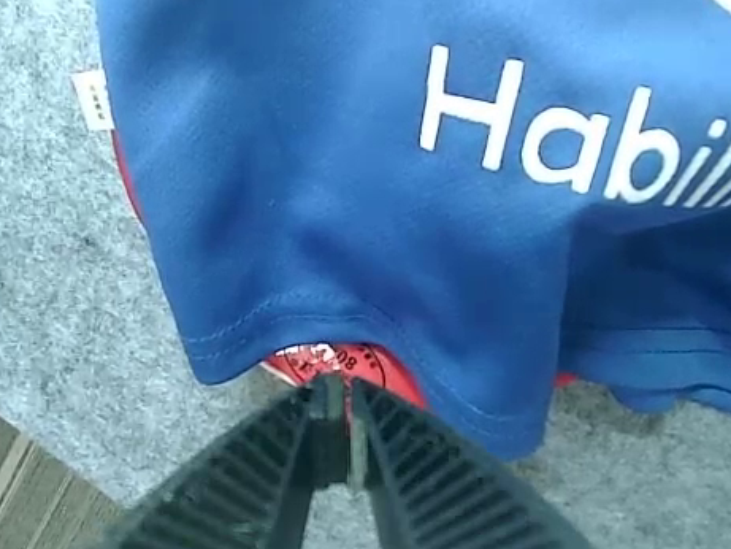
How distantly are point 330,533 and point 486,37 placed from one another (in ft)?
0.59

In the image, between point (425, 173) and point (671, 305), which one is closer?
point (425, 173)

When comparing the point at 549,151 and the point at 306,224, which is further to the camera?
the point at 306,224

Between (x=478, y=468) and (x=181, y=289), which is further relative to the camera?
(x=181, y=289)

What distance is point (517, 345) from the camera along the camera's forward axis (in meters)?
0.14

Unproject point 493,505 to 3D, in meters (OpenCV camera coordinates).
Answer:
(0.017, 0.030, 0.094)

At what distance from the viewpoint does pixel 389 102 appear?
13.9 centimetres

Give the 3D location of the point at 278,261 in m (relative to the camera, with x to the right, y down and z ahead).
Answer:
(-0.023, -0.004, 0.188)

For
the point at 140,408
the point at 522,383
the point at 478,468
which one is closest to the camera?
the point at 478,468

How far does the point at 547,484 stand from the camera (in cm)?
22.3

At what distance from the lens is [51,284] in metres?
0.25

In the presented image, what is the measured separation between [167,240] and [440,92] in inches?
3.06

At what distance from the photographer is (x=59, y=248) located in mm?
250

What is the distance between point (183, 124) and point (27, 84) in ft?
0.37

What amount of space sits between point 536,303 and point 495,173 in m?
0.03

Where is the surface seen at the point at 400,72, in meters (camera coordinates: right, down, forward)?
(0.007, -0.038, 0.134)

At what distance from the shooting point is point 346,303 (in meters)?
0.19

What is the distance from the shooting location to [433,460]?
0.338 ft

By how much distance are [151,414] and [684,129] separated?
0.649ft

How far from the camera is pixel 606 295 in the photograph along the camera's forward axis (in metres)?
0.18

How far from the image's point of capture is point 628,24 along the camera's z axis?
119 millimetres

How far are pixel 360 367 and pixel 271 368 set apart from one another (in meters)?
0.03

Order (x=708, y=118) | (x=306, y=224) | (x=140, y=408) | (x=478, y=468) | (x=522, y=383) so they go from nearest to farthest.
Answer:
(x=478, y=468), (x=708, y=118), (x=522, y=383), (x=306, y=224), (x=140, y=408)
